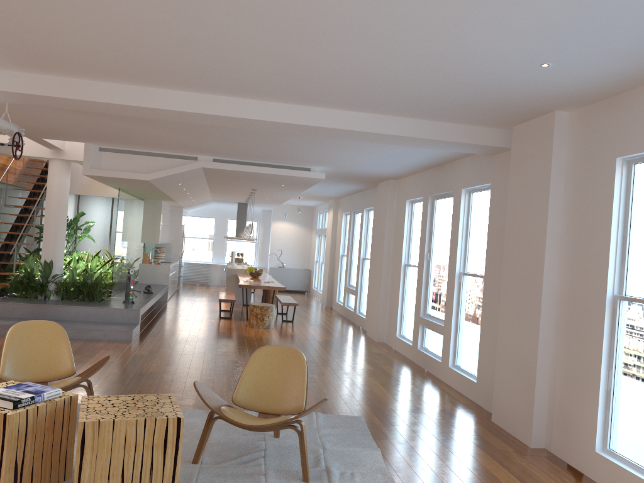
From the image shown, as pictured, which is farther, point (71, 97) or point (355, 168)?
point (355, 168)

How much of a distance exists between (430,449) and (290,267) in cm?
1344

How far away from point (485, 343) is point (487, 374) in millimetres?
311

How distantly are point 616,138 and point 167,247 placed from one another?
12.7m

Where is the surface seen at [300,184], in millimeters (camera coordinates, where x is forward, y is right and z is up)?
(9375, -354, 957)

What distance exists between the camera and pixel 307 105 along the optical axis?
5.07m

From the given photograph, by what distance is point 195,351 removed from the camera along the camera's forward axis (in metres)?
7.44

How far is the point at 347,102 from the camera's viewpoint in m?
4.85

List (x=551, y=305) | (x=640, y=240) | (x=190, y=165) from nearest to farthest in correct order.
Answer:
1. (x=640, y=240)
2. (x=551, y=305)
3. (x=190, y=165)

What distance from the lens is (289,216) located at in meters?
17.7

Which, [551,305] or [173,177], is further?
[173,177]

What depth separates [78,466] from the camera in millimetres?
2940

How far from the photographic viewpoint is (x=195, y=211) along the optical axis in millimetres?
17696

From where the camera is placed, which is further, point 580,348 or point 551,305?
point 551,305

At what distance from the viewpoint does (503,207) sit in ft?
18.5

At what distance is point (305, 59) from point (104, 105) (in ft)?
7.04

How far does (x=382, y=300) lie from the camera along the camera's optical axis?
365 inches

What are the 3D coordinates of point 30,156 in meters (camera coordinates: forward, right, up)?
(8.67, -4.53, 1.33)

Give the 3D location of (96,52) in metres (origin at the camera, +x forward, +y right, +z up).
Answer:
(4.00, -1.62, 1.35)

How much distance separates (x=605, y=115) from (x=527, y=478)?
2723mm

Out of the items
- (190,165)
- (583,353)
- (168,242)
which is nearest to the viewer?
(583,353)

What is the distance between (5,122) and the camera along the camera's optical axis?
5.10 metres

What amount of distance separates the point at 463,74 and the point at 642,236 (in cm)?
168
